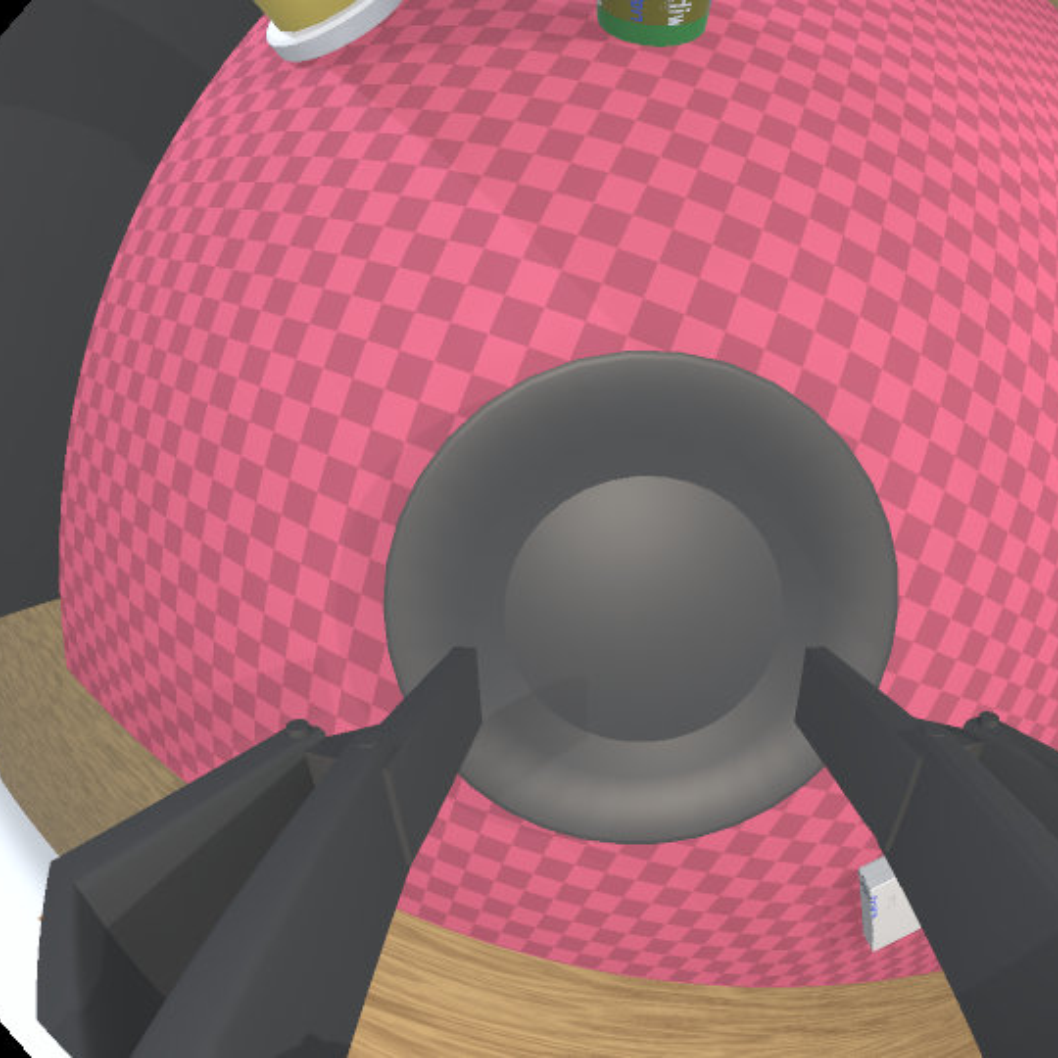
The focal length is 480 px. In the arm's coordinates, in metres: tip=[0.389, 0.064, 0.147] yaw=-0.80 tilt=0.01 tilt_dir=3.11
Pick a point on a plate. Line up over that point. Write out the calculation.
Plate: at (641, 590)
Spot straight below the gripper: (634, 627)
Gap right in the picture ≈ 0.003 m
Gap up in the picture ≈ 0.014 m
Picture right, in the arm's axes = (cos(yaw), sin(yaw)) = (cos(-0.80), sin(-0.80)) = (0.697, -0.717)
Picture up, in the arm's axes = (-sin(yaw), cos(yaw)) = (0.717, 0.697)
Move = gap right × picture right + gap up × picture up = 0.003 × (0.697, -0.717) + 0.014 × (0.717, 0.697) = (0.012, 0.008) m
New position = tip + move = (0.389, 0.064) + (0.012, 0.008) = (0.401, 0.072) m
Distance to move = √(0.012² + 0.008²) = 0.014 m
Already lined up (within 0.02 m)? 0.014 < 0.02, so yes
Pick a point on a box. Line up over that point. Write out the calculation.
Box: at (884, 906)
Spot straight below the gripper: (634, 627)
Gap right in the picture ≈ 0.151 m
Gap up in the picture ≈ -0.177 m
Picture right, in the arm's axes = (cos(yaw), sin(yaw)) = (cos(-0.80), sin(-0.80)) = (0.697, -0.717)
Picture up, in the arm's axes = (-sin(yaw), cos(yaw)) = (0.717, 0.697)
Move = gap right × picture right + gap up × picture up = 0.151 × (0.697, -0.717) + (-0.177) × (0.717, 0.697) = (-0.022, -0.232) m
New position = tip + move = (0.389, 0.064) + (-0.022, -0.232) = (0.367, -0.168) m
Distance to move = √((-0.022)² + (-0.232)²) = 0.233 m
Already lined up (within 0.02 m)? 0.233 ≥ 0.02, so no
